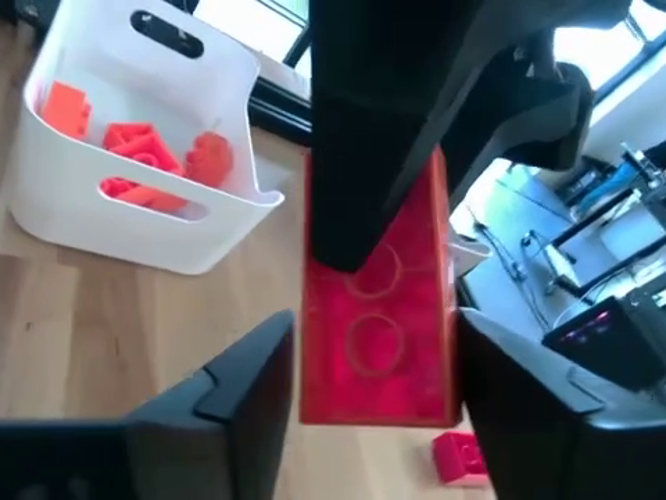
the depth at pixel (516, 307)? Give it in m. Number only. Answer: 2.71
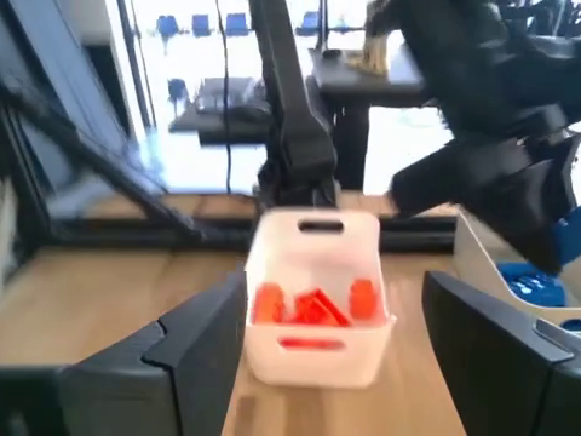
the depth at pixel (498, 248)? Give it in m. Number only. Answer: 0.51
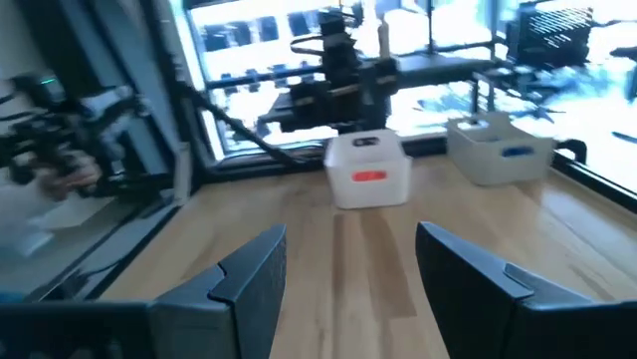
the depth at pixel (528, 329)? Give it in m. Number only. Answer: 0.06
